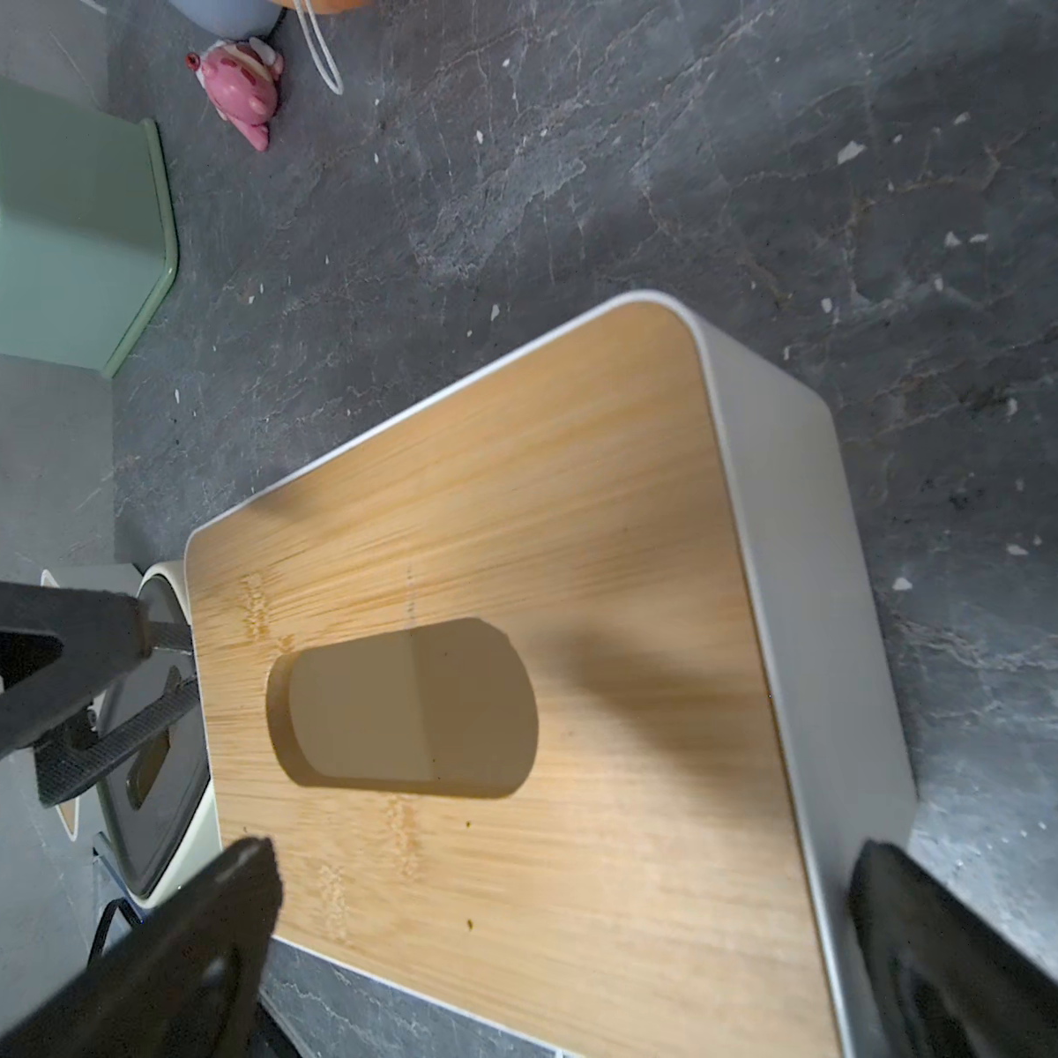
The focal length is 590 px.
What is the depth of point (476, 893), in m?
0.127
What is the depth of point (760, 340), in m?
0.185
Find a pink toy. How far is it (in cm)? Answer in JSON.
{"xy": [242, 68], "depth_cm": 31.9}
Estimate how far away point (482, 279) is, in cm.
25.4
